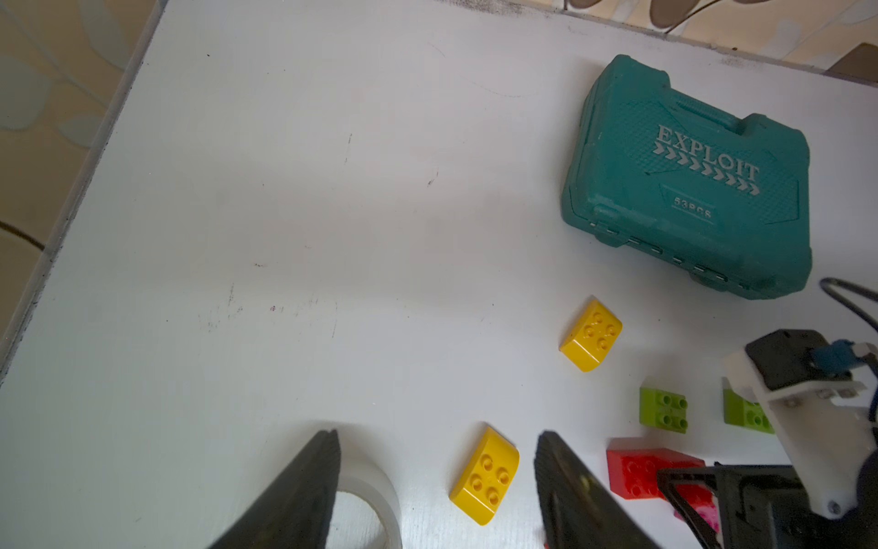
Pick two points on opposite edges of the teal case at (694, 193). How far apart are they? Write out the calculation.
Physical span ≈ 17.4 cm
Edge pixels: (666, 261), (728, 113)
Apparent span = √((728 - 666)² + (261 - 113)²) = 160 px
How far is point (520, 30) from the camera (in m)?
0.400
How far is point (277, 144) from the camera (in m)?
0.315
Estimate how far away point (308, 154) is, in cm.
31.6
